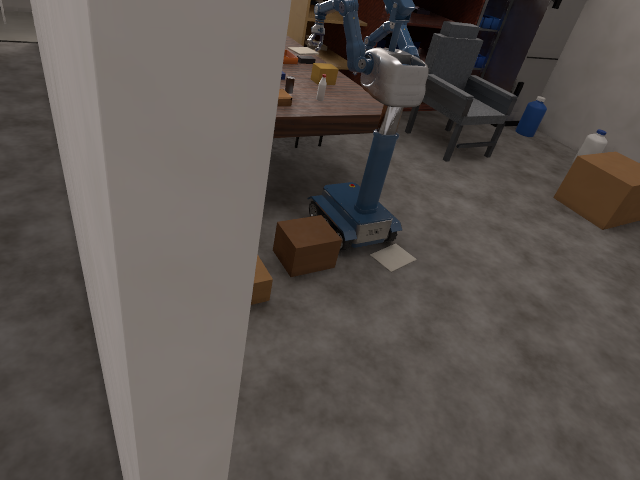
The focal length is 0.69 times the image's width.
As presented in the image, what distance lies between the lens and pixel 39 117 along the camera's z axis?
4.088 m

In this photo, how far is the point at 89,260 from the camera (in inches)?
45.27

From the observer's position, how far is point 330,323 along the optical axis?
8.925 ft

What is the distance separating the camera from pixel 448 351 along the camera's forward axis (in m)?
2.718

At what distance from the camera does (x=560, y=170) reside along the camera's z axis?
545.5 cm

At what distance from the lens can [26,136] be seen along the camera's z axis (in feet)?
12.414

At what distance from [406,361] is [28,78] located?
4806 millimetres

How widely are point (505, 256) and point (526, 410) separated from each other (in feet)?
4.941

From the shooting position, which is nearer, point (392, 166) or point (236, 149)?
point (236, 149)

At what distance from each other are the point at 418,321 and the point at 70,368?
6.494ft

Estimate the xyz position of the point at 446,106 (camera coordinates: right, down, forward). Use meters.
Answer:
(1.373, -1.448, 4.846)

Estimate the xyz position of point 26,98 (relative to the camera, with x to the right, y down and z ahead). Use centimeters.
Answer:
(-285.2, -137.5, 434.0)

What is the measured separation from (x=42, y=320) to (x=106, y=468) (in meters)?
0.933

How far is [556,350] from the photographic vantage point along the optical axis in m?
2.902

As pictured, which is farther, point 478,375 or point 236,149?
point 478,375

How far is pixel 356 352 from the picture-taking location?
8.455ft

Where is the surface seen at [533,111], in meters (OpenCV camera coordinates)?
(2.885, -1.736, 6.036)

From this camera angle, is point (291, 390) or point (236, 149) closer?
point (236, 149)

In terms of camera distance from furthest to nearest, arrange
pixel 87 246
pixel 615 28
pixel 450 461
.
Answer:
1. pixel 615 28
2. pixel 450 461
3. pixel 87 246

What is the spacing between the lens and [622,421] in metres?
2.537

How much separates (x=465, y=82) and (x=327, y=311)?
3.915 metres

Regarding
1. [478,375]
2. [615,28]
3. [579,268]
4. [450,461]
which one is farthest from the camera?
[615,28]

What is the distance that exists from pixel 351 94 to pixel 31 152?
8.724ft
